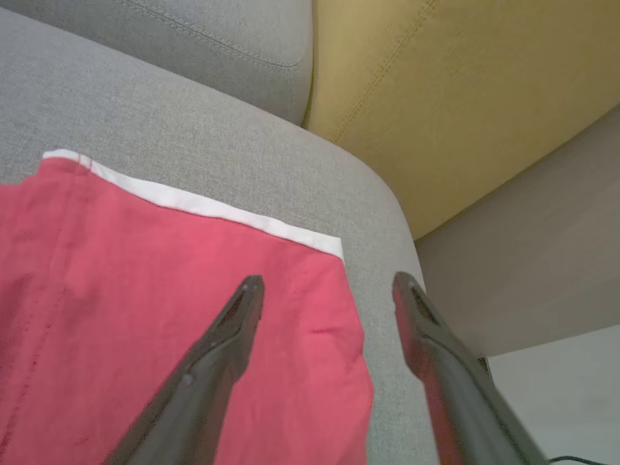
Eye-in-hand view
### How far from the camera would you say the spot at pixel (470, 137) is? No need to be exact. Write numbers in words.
Four hundred eleven millimetres.

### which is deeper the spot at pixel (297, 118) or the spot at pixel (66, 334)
The spot at pixel (297, 118).

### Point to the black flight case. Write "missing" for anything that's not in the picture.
missing

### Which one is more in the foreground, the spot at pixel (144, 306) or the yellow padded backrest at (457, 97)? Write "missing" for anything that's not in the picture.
The spot at pixel (144, 306).

